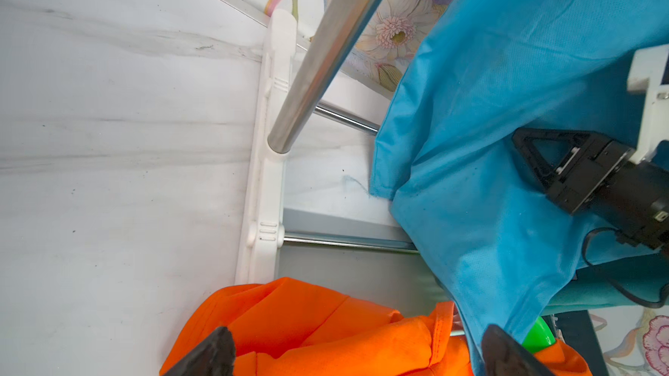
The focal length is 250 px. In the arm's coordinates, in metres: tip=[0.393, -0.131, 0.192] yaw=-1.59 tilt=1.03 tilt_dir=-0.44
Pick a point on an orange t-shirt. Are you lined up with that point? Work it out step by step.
Orange t-shirt: pixel (338, 364)
Spot straight below the gripper: (281, 333)
Offset right in the picture ≈ 0.025 m
Offset up in the picture ≈ -0.015 m
Picture right, in the arm's axes = (cos(yaw), sin(yaw)) = (cos(-1.59), sin(-1.59)) = (-0.019, -1.000)
Picture up, in the arm's axes = (-sin(yaw), cos(yaw)) = (1.000, -0.019)
Move = offset right × picture right + offset up × picture up = 0.025 × (-0.019, -1.000) + (-0.015) × (1.000, -0.019) = (-0.015, -0.025) m
Goal = tip + move = (0.393, -0.131) + (-0.015, -0.025) = (0.378, -0.156) m
Distance to move = √((-0.015)² + (-0.025)²) = 0.029 m
Lined up (within 0.02 m)? 0.029 ≥ 0.02, so no
